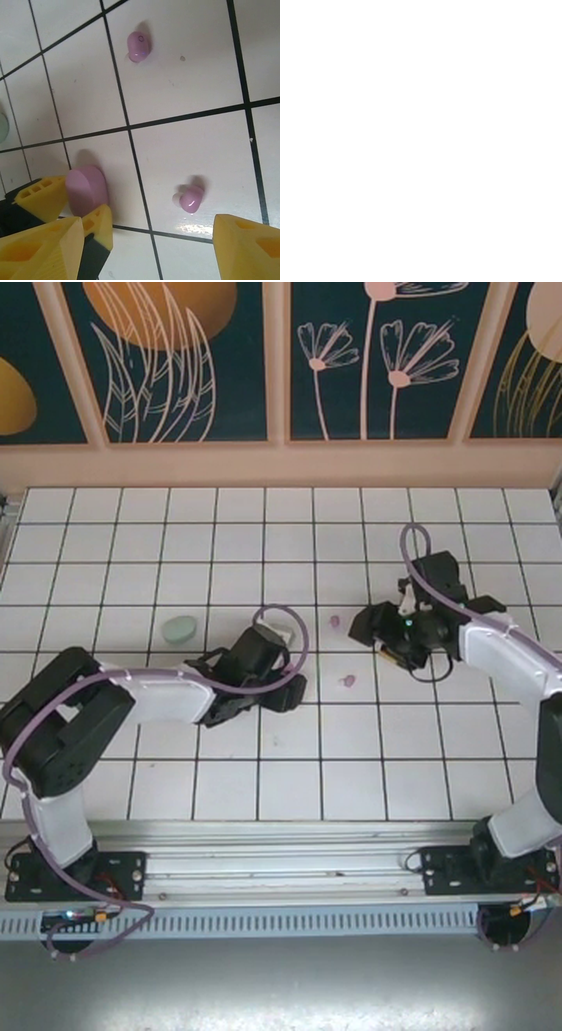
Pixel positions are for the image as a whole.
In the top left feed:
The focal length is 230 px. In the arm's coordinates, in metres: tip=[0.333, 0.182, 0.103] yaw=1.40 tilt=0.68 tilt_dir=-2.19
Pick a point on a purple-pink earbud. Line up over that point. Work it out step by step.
Purple-pink earbud: pixel (190, 199)
Spot straight below the gripper: (220, 169)
Gap right in the picture: about -0.017 m
Gap up in the picture: about -0.023 m
Picture right, in the arm's axes = (cos(yaw), sin(yaw)) = (cos(1.40), sin(1.40)) = (0.170, 0.985)
Picture up, in the arm's axes = (-sin(yaw), cos(yaw)) = (-0.985, 0.170)
Move = gap right * picture right + gap up * picture up = -0.017 * (0.170, 0.985) + (-0.023) * (-0.985, 0.170) = (0.020, -0.021) m
Target = tip + move = (0.333, 0.182) + (0.020, -0.021) = (0.353, 0.161) m
Length of the move = sqrt(0.020^2 + (-0.021)^2) = 0.029 m
Lined up to begin with (within 0.02 m)? 0.029 >= 0.02, so no
